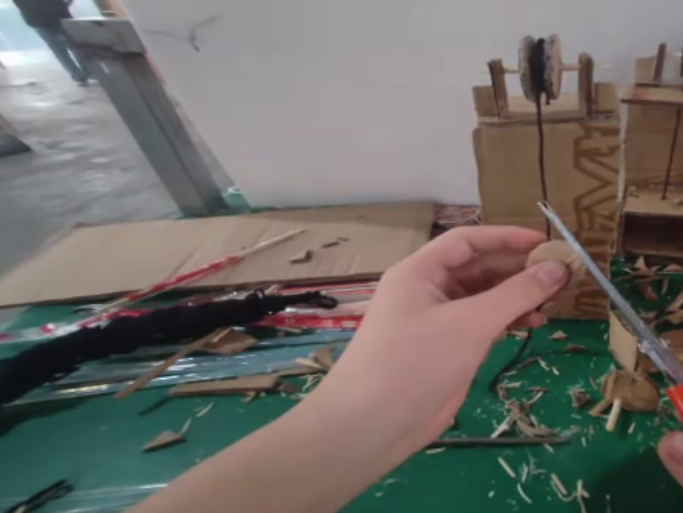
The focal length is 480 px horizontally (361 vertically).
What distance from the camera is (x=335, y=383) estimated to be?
196mm

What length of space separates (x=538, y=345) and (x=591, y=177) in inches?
7.12

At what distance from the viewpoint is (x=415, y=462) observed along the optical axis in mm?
306

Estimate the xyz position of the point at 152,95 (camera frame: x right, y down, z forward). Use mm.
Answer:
(-185, -229, 629)

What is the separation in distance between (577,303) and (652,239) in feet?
0.51

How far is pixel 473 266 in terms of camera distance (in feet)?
0.77

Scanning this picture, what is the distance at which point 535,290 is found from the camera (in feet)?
0.65

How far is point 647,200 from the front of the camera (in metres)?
0.39

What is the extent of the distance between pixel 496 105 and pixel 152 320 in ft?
1.12

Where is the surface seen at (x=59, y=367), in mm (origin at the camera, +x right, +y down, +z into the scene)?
(-184, 104, 463)

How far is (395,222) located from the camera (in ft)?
1.92

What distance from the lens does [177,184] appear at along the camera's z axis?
697mm

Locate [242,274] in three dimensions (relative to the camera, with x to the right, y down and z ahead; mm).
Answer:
(-85, 22, 544)

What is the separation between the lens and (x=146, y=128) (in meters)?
0.65

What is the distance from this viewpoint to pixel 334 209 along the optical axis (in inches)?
25.80
